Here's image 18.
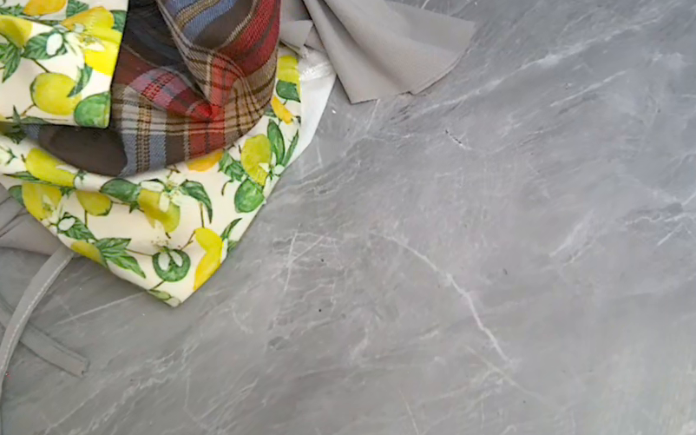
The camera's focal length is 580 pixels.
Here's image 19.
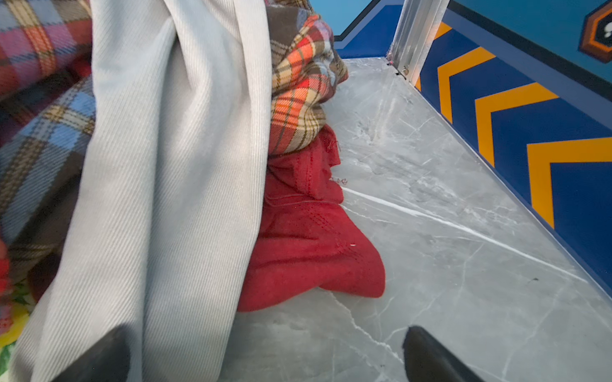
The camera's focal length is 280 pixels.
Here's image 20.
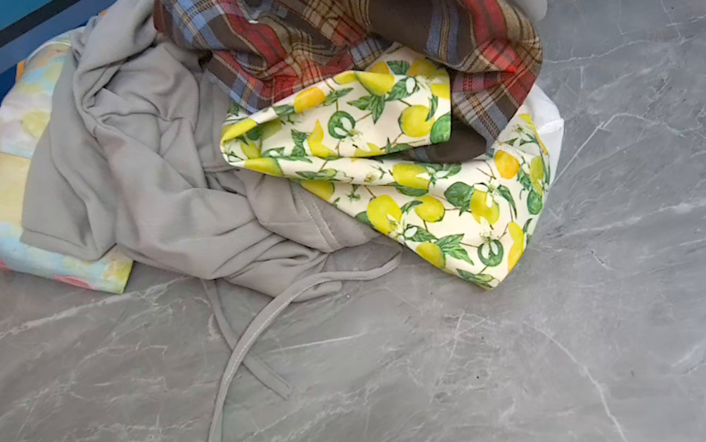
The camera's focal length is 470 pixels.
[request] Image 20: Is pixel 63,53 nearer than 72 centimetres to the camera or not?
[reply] yes
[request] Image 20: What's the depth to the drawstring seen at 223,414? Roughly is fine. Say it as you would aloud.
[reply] thirty-two centimetres
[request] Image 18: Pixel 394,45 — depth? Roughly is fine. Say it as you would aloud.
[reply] thirty-five centimetres
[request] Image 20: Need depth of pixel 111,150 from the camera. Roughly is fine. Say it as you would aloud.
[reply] thirty-six centimetres
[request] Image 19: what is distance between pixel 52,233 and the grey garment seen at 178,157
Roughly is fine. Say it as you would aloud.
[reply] six centimetres
